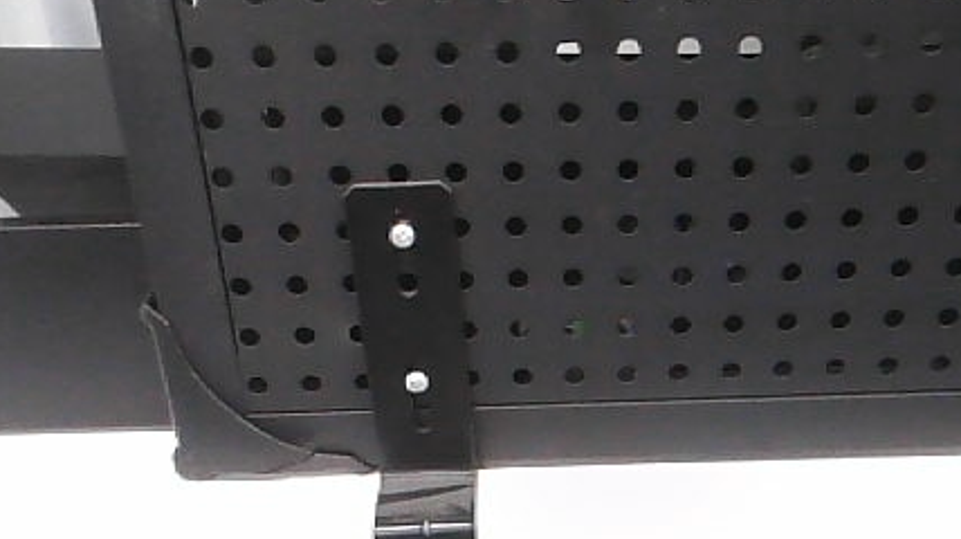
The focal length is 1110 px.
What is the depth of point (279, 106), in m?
0.302
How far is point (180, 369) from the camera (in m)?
0.337
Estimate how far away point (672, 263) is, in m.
0.331
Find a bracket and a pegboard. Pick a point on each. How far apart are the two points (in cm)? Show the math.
Bracket: pixel (400, 223), depth ≈ 31.6 cm
Pegboard: pixel (764, 149), depth ≈ 31.7 cm
Gap across the image ≈ 10.6 cm
Depth gap = 31.7 − 31.6 = 0.1 cm
Total distance = √(gap across the image² + depth gap²) = √(10.6² + 0.1²) = 10.6 cm
